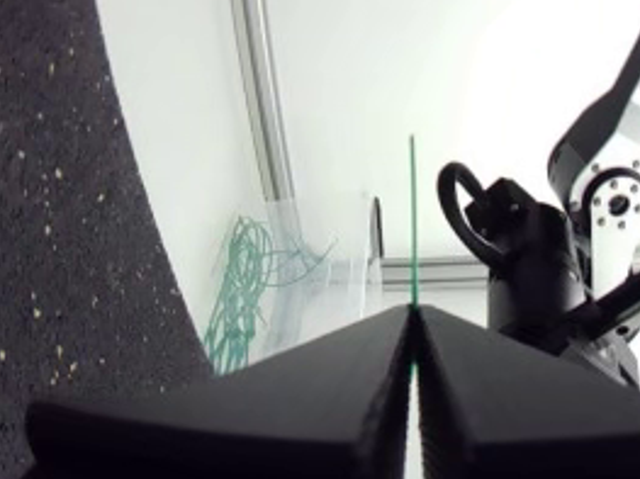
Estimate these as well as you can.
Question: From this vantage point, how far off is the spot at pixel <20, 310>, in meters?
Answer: 0.278 m

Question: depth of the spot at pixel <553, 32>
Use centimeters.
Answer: 67.4 cm

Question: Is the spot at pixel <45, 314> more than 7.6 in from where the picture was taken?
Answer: Yes

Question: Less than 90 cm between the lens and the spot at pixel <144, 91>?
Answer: Yes

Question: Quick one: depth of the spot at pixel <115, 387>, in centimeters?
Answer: 37.6 cm

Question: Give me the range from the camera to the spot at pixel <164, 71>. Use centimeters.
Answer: 49.4 cm

